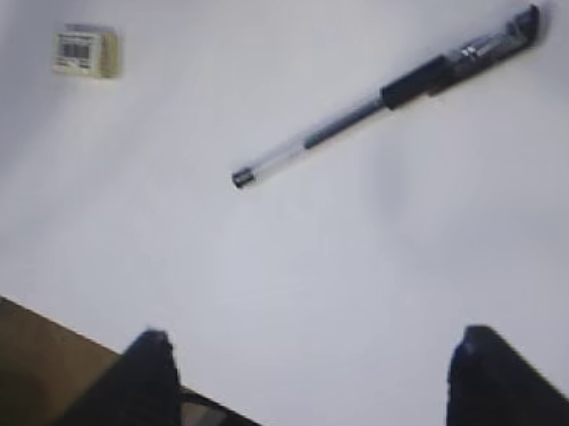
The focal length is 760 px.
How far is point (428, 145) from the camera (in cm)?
31.2
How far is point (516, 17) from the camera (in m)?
0.29
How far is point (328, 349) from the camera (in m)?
0.34
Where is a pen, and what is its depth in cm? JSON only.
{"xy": [479, 55], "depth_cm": 29.2}
